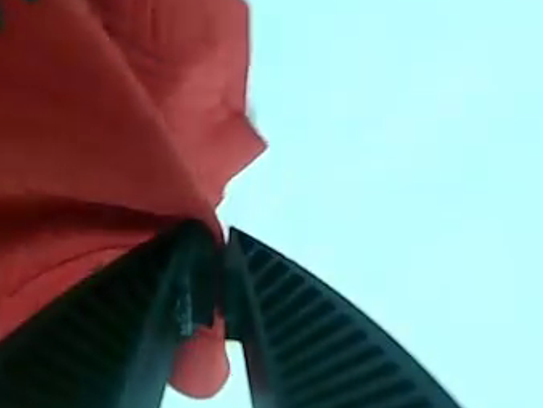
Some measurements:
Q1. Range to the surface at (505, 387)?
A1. 238 mm

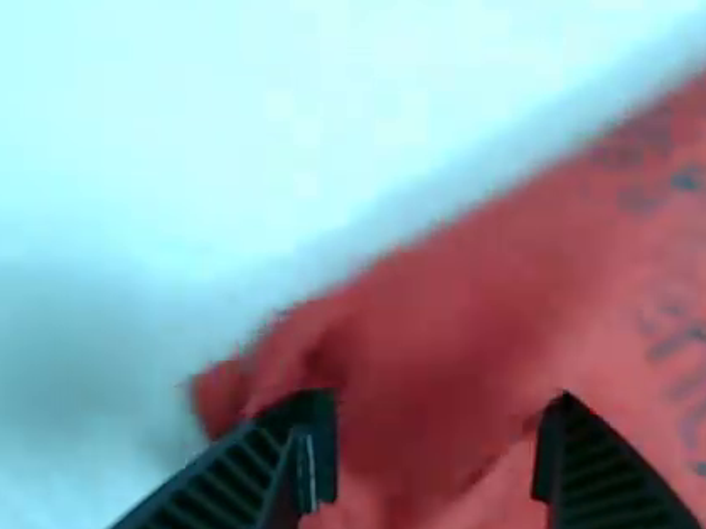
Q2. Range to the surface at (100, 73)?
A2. 103 mm

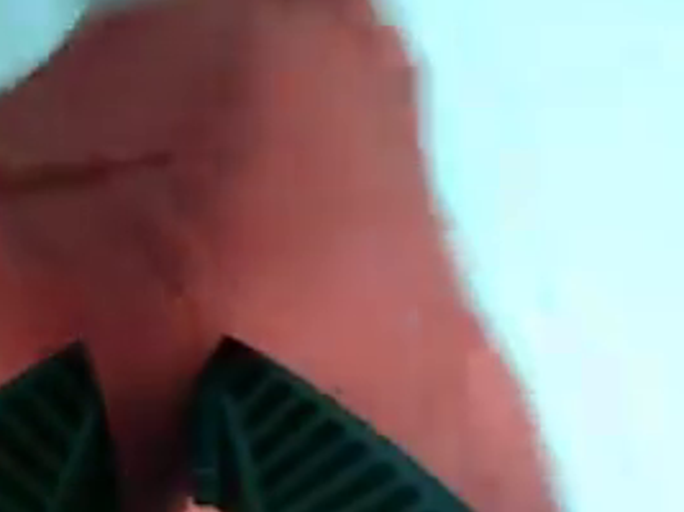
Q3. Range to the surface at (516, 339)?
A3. 306 mm

